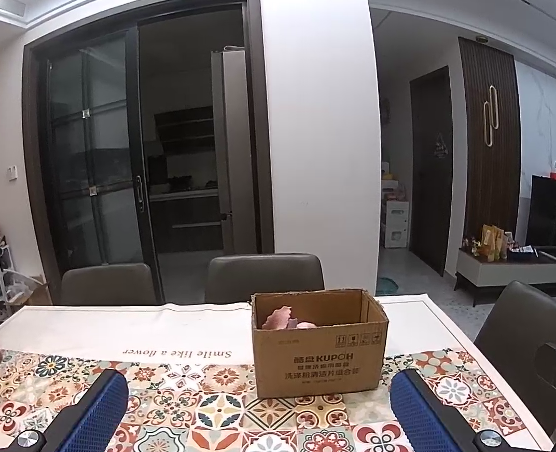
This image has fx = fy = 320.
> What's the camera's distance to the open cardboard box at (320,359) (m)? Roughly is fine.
0.5m
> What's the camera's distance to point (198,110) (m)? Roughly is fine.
3.6m
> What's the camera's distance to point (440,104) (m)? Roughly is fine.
2.8m
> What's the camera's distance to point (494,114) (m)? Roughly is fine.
2.2m
